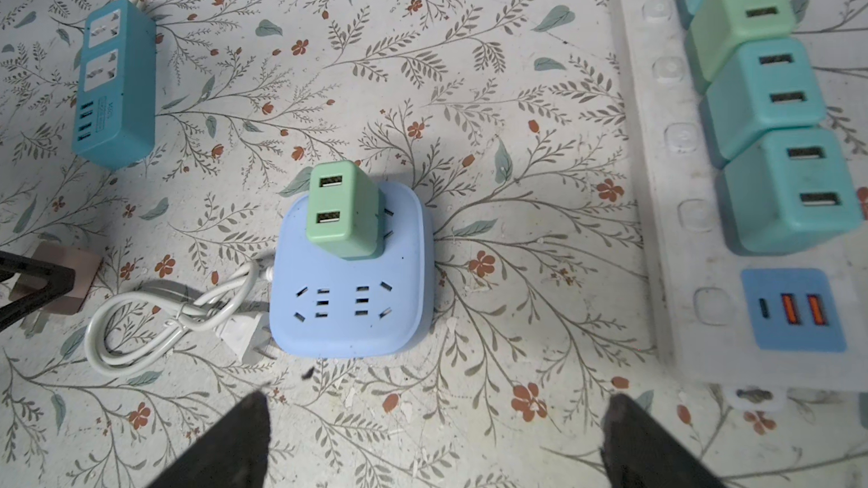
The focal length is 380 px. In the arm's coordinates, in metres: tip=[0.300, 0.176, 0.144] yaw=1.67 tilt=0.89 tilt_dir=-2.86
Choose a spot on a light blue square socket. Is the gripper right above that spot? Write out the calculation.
Light blue square socket: pixel (349, 301)
Spot straight below the gripper: (485, 389)
Gap right in the image ≈ -0.072 m
Gap up in the image ≈ 0.044 m
Image right, in the arm's axes = (cos(yaw), sin(yaw)) = (cos(1.67), sin(1.67)) = (-0.099, 0.995)
Image up, in the arm's axes = (-sin(yaw), cos(yaw)) = (-0.995, -0.099)
Move = gap right × image right + gap up × image up = -0.072 × (-0.099, 0.995) + 0.044 × (-0.995, -0.099) = (-0.037, -0.076) m
Target = tip + move = (0.300, 0.176) + (-0.037, -0.076) = (0.263, 0.100) m
Distance to move = √((-0.037)² + (-0.076)²) = 0.085 m
Lined up (within 0.02 m)? 0.085 ≥ 0.02, so no
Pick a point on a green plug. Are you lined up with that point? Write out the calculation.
Green plug: pixel (341, 208)
Spot straight below the gripper: (485, 389)
Gap right in the image ≈ -0.058 m
Gap up in the image ≈ 0.079 m
Image right, in the arm's axes = (cos(yaw), sin(yaw)) = (cos(1.67), sin(1.67)) = (-0.099, 0.995)
Image up, in the arm's axes = (-sin(yaw), cos(yaw)) = (-0.995, -0.099)
Move = gap right × image right + gap up × image up = -0.058 × (-0.099, 0.995) + 0.079 × (-0.995, -0.099) = (-0.073, -0.066) m
Target = tip + move = (0.300, 0.176) + (-0.073, -0.066) = (0.227, 0.110) m
Distance to move = √((-0.073)² + (-0.066)²) = 0.098 m
Lined up (within 0.02 m)? 0.098 ≥ 0.02, so no
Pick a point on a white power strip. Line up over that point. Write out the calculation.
White power strip: pixel (676, 162)
Spot straight below the gripper: (485, 389)
Gap right in the image ≈ 0.113 m
Gap up in the image ≈ 0.104 m
Image right, in the arm's axes = (cos(yaw), sin(yaw)) = (cos(1.67), sin(1.67)) = (-0.099, 0.995)
Image up, in the arm's axes = (-sin(yaw), cos(yaw)) = (-0.995, -0.099)
Move = gap right × image right + gap up × image up = 0.113 × (-0.099, 0.995) + 0.104 × (-0.995, -0.099) = (-0.115, 0.102) m
Target = tip + move = (0.300, 0.176) + (-0.115, 0.102) = (0.185, 0.278) m
Distance to move = √((-0.115)² + 0.102²) = 0.154 m
Already lined up (within 0.02 m)? 0.154 ≥ 0.02, so no
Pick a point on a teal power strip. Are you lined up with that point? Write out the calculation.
Teal power strip: pixel (114, 85)
Spot straight below the gripper: (485, 389)
Gap right in the image ≈ -0.305 m
Gap up in the image ≈ 0.226 m
Image right, in the arm's axes = (cos(yaw), sin(yaw)) = (cos(1.67), sin(1.67)) = (-0.099, 0.995)
Image up, in the arm's axes = (-sin(yaw), cos(yaw)) = (-0.995, -0.099)
Move = gap right × image right + gap up × image up = -0.305 × (-0.099, 0.995) + 0.226 × (-0.995, -0.099) = (-0.195, -0.326) m
Target = tip + move = (0.300, 0.176) + (-0.195, -0.326) = (0.105, -0.150) m
Distance to move = √((-0.195)² + (-0.326)²) = 0.380 m
Lined up (within 0.02 m)? 0.380 ≥ 0.02, so no
